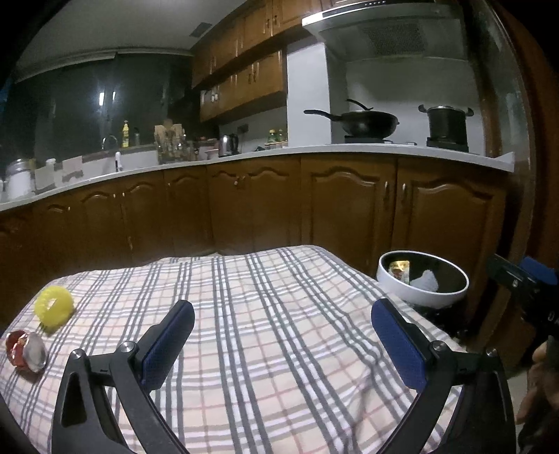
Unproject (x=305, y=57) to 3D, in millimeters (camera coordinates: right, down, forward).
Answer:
(147, -1195, 1041)

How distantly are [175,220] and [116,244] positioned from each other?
464mm

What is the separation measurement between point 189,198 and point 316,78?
1192 mm

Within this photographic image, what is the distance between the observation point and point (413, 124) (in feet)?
3.308

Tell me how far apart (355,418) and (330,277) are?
0.276 meters

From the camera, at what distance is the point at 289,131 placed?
1316 millimetres

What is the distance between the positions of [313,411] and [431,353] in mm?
159

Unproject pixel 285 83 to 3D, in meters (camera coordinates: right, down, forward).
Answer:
(0.016, -1.065, 1.199)

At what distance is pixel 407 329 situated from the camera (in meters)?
0.076

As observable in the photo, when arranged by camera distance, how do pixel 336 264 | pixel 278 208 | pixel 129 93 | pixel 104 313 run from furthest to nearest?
pixel 129 93, pixel 278 208, pixel 336 264, pixel 104 313

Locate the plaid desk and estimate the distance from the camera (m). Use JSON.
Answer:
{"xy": [266, 314], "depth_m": 0.313}

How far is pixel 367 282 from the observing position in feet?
1.187

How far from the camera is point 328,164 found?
886 millimetres

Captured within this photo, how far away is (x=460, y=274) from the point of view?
1.139ft

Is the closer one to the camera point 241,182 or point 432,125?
point 432,125

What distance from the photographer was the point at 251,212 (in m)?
1.298

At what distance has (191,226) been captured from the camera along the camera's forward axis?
1.521 metres

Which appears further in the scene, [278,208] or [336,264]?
[278,208]
